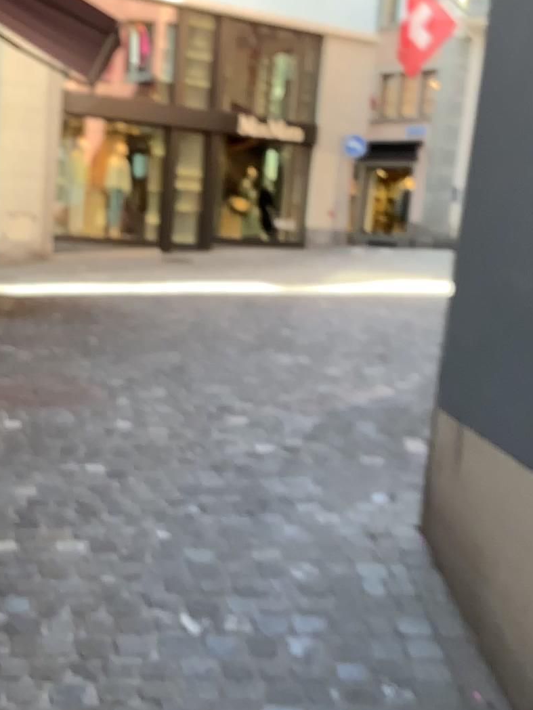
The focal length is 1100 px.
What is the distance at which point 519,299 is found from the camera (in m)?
2.92

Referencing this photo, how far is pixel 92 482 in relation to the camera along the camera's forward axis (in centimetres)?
396

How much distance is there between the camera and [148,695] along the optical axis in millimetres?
2590

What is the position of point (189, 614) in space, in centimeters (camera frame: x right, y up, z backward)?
(-21, -70, -299)

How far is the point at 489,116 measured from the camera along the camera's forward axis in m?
3.21

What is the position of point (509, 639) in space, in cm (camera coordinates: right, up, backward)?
(61, -72, -283)

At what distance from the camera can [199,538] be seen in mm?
3496

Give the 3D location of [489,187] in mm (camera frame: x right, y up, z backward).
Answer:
(645, 487, -3225)

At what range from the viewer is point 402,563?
11.2ft

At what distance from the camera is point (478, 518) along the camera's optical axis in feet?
10.2

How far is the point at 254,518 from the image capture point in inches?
145

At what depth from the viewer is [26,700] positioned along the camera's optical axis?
2.52 meters
